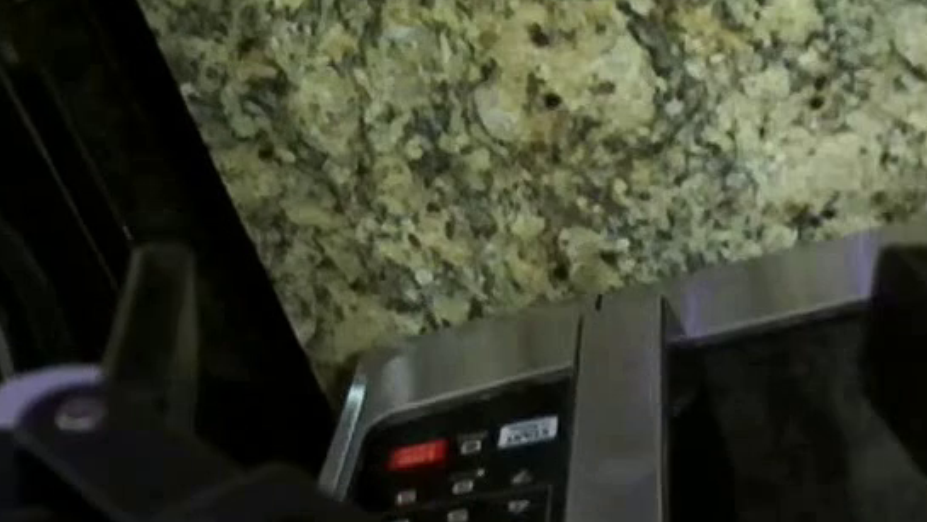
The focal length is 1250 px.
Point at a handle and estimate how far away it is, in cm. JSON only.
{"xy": [619, 429], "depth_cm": 33.0}
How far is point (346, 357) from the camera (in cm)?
54.6
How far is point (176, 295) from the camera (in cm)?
14.2
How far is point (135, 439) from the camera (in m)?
0.11
